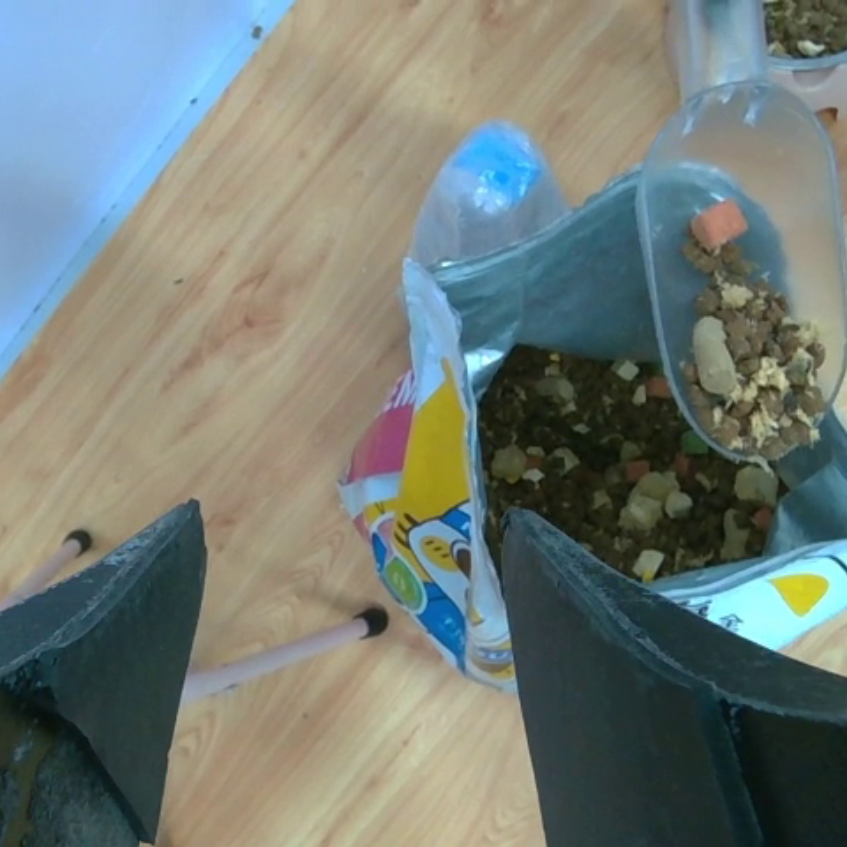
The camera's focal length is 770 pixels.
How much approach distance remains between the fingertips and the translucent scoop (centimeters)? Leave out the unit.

14.7

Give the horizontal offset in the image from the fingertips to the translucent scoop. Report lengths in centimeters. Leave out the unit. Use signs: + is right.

12.6

